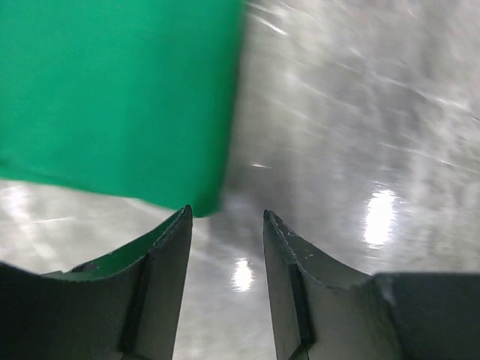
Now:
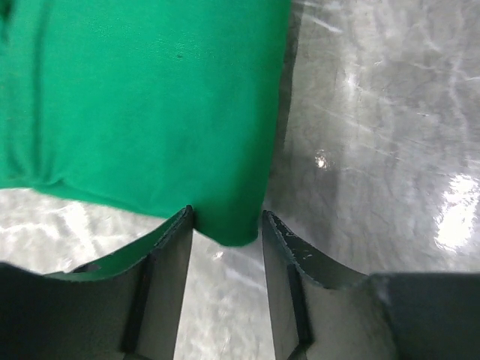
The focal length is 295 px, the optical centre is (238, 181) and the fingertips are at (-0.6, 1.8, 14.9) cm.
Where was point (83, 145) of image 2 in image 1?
[33, 121]
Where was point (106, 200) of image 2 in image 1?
[56, 181]
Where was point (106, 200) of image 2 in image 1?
[55, 181]
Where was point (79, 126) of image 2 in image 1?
[29, 101]
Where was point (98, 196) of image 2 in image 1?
[47, 177]
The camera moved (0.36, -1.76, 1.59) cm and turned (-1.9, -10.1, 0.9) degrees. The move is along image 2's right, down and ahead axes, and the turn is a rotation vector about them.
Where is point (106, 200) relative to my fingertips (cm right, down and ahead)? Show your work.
Same point in image 1: (56, 181)
Lens distortion: small
Corrected for the turn = (56, 181) rotated by (1.9, 10.1, -0.9) degrees = (121, 174)
Disparity in y = 174 − 200 = -26 px
Pixels from centre = 174 − 181 = -7 px
Depth = (focal length × move down − pixels from centre × move ahead) ÷ disparity = (295 × (-1.76) − (-7) × 1.59) ÷ (-26) = (-519.2 − (-11.13)) ÷ (-26) = -508.07 ÷ (-26) = 19.5 cm
Right of the camera = (x − centre x) × depth ÷ focal length = (106 − 238) × 19.5 ÷ 295 = -8.7 cm
Down from the camera = (y − centre y) × depth ÷ focal length = (200 − 181) × 19.5 ÷ 295 = 1.3 cm
From the fingertips = (right, down, depth) − fingertips = (-8.7, 1.3, 19.5) − (-0.6, 1.8, 14.9) = (-8.1, -0.5, 4.6) cm
Would the fingertips close on that exact spot? no
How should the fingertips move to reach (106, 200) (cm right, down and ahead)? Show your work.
Same point in image 1: (55, 181)
Lens distortion: small
Corrected for the turn = (55, 181) rotated by (1.9, 10.1, -0.9) degrees = (120, 174)
Disparity in y = 174 − 200 = -26 px
Pixels from centre = 174 − 181 = -7 px
Depth = (focal length × move down − pixels from centre × move ahead) ÷ disparity = (295 × (-1.76) − (-7) × 1.59) ÷ (-26) = (-519.2 − (-11.13)) ÷ (-26) = -508.07 ÷ (-26) = 19.5 cm
Right of the camera ≈ -8.9 cm
Down from the camera ≈ 1.2 cm
From the fingertips = (right, down, depth) − fingertips = (-8.9, 1.2, 19.5) − (-0.6, 1.8, 14.9) = (-8.3, -0.6, 4.6) cm
Would the fingertips close on that exact spot? no
